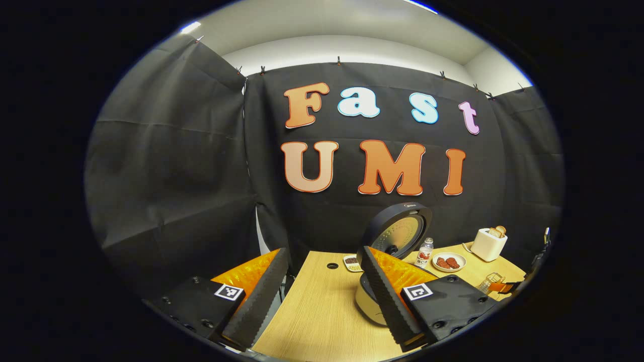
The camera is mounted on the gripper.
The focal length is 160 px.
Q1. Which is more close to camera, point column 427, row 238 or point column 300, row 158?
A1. Point column 427, row 238.

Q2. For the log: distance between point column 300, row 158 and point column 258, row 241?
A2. About 25.3 in.

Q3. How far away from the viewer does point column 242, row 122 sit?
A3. About 32.9 in.

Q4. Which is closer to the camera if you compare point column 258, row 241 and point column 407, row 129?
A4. Point column 407, row 129.

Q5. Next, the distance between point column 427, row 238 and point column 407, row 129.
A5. About 24.4 in.

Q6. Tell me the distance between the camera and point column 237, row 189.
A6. About 30.5 in.

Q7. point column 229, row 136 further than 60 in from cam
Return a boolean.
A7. False

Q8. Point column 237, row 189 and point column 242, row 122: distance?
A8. About 18.3 in.

